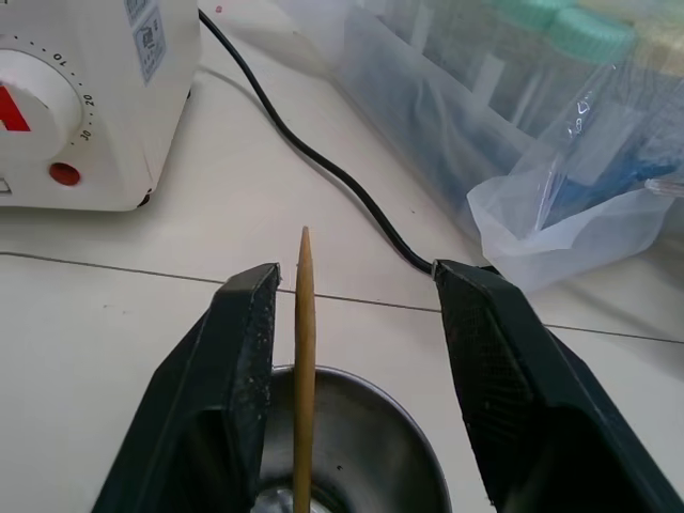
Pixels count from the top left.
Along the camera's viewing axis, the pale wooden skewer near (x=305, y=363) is 11.0 cm out.
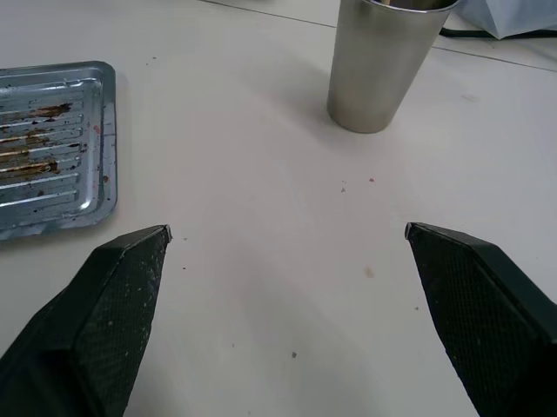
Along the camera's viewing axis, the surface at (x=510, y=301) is 6.2 cm out.
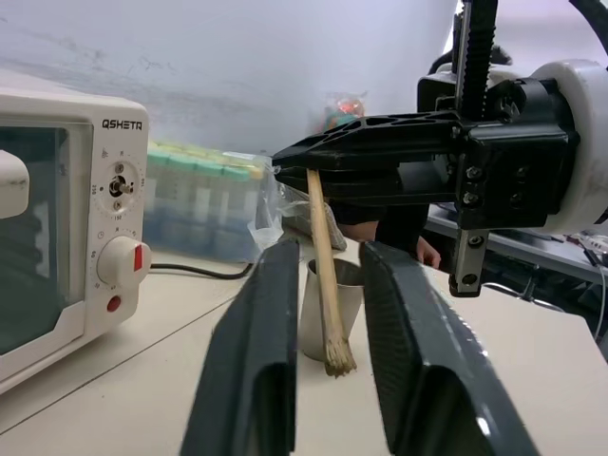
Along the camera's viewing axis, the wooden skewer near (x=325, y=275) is 9.5 cm out.
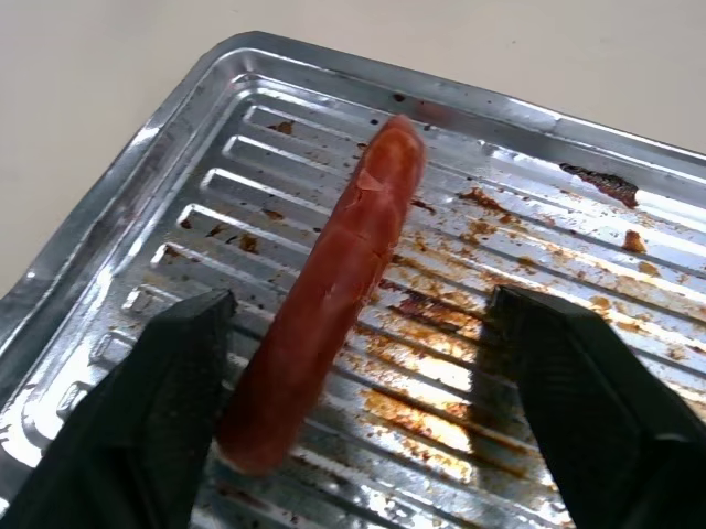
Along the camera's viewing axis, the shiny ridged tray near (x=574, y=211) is 12.4 cm out.
